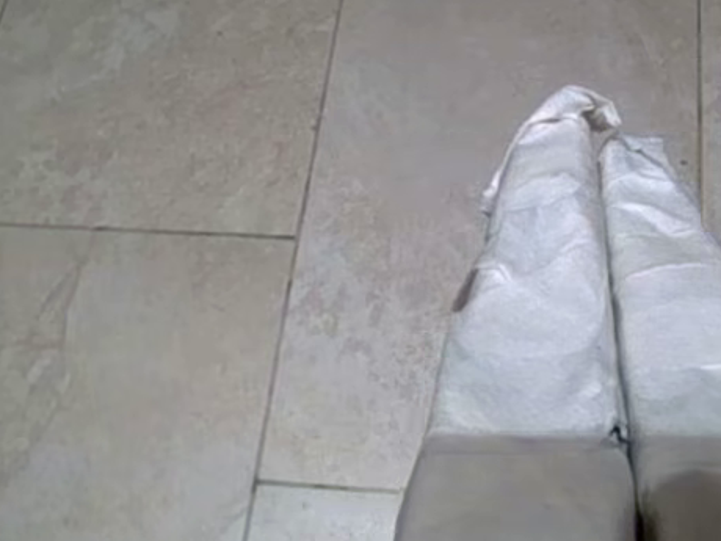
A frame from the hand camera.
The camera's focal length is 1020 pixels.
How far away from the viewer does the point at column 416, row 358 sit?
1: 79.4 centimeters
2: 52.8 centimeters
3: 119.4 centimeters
1
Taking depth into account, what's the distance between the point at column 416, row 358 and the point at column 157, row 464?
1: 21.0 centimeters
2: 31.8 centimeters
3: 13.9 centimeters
1
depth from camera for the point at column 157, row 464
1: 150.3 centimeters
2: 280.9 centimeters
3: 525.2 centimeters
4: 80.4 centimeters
4
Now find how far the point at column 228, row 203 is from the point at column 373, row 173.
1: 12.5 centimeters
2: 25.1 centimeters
1
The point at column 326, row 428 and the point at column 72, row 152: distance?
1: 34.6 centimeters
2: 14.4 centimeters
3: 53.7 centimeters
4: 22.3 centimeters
1
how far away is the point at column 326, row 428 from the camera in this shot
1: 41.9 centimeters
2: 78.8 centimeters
2
